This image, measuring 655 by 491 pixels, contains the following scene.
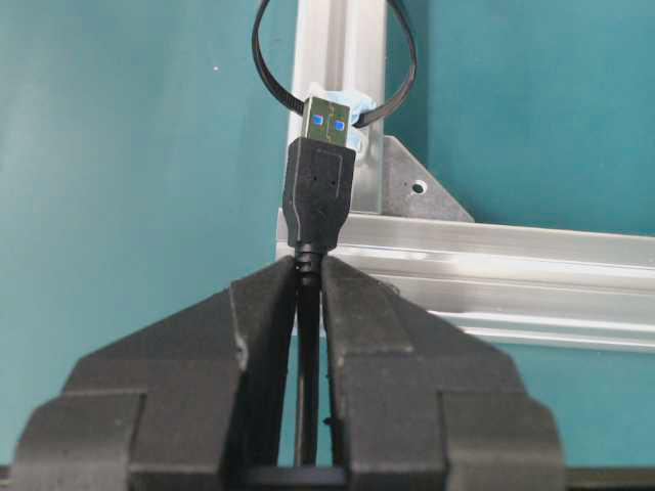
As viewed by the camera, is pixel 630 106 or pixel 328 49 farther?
pixel 630 106

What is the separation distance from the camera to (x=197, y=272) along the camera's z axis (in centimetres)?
21.6

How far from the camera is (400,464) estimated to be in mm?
67

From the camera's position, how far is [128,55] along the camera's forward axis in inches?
9.53

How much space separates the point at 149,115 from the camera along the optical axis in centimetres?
23.4

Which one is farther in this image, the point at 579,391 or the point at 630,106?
the point at 630,106

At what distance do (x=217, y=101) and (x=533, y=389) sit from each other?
14.5 centimetres

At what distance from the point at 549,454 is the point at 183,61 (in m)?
0.210

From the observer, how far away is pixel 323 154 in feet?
0.541

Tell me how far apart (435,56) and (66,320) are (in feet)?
0.531

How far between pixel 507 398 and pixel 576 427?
14.4cm

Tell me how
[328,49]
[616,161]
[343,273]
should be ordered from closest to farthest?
[343,273] → [328,49] → [616,161]

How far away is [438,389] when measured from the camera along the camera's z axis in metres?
0.078

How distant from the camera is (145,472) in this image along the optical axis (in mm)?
66

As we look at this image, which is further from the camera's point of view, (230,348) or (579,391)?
(579,391)

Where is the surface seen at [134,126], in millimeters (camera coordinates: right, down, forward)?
(-66, -45, 233)

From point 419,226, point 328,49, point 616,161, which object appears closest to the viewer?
point 419,226

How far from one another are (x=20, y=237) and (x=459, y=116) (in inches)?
6.19

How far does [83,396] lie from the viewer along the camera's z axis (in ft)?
0.248

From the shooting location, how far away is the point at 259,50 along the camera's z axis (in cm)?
17.8

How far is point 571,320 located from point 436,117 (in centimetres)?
9.0

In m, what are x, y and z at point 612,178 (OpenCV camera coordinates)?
(0.105, -0.028, 0.240)

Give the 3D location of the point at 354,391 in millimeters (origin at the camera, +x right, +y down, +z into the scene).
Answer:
(4, 16, 77)
